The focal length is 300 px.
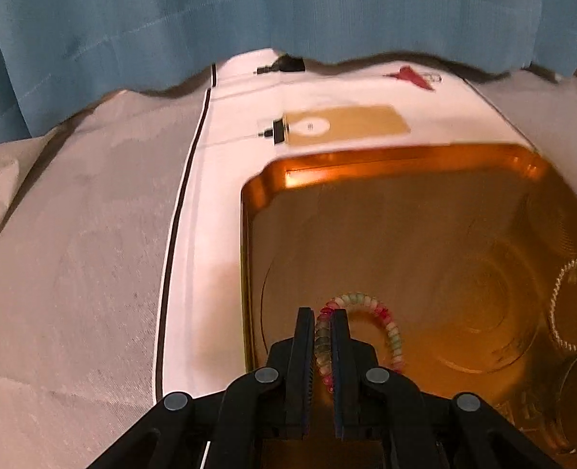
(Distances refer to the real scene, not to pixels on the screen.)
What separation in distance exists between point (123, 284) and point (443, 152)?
0.832ft

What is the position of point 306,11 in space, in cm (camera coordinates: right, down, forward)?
(1.2, -24.1, 25.3)

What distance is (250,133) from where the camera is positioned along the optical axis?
26.3 cm

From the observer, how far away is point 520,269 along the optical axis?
144mm

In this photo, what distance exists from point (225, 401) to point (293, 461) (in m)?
0.073

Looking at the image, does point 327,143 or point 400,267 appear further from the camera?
point 327,143

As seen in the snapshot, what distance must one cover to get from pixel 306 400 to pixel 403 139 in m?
0.223

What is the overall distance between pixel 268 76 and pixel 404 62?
0.185m

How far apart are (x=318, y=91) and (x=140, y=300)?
0.268 m

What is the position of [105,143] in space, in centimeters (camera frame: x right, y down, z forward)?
(-23.5, -11.4, 31.2)

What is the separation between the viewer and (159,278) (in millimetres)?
182

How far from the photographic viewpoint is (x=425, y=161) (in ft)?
0.663

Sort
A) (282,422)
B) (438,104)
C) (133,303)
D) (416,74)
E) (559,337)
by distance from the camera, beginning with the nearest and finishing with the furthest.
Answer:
(282,422), (559,337), (133,303), (438,104), (416,74)

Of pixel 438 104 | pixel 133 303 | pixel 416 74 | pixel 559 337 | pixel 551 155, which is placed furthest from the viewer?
pixel 416 74

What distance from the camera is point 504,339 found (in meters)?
0.122

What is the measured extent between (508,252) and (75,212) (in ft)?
1.215

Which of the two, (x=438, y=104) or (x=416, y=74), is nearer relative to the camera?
(x=438, y=104)

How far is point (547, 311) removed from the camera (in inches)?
4.85

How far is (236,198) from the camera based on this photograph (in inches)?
8.42

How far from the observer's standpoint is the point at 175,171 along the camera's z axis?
24.7 cm

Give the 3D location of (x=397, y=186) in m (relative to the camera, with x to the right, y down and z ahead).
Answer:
(0.077, -0.035, 0.200)

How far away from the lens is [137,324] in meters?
0.164
